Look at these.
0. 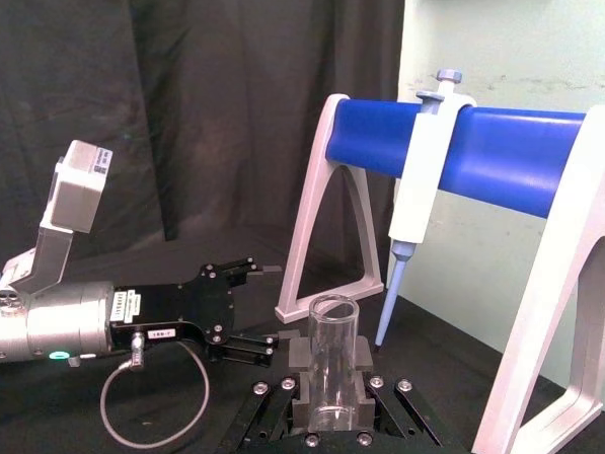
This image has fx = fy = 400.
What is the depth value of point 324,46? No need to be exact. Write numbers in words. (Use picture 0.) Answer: seven hundred seventy-four millimetres
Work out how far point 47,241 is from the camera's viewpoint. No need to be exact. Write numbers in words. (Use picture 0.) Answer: two hundred forty-five millimetres
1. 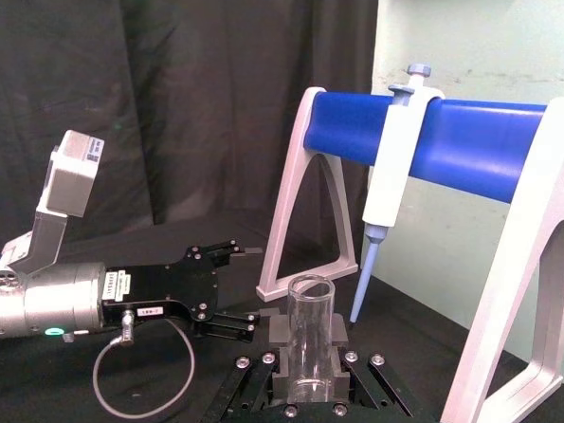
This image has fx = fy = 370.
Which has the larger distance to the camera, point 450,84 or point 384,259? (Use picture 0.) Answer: point 384,259
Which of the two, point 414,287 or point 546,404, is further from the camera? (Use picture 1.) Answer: point 414,287
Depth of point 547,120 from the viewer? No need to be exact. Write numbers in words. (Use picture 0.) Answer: two hundred sixty-six millimetres
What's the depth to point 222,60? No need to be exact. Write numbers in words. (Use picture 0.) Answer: seven hundred five millimetres
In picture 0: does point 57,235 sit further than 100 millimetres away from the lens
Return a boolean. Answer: true
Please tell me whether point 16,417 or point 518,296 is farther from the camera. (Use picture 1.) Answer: point 16,417
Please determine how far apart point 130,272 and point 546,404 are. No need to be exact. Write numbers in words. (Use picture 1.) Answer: four hundred thirteen millimetres
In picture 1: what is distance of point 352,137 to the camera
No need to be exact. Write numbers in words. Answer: three hundred ninety-eight millimetres
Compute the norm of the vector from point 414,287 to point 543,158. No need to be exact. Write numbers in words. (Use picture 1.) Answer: seven hundred twenty millimetres
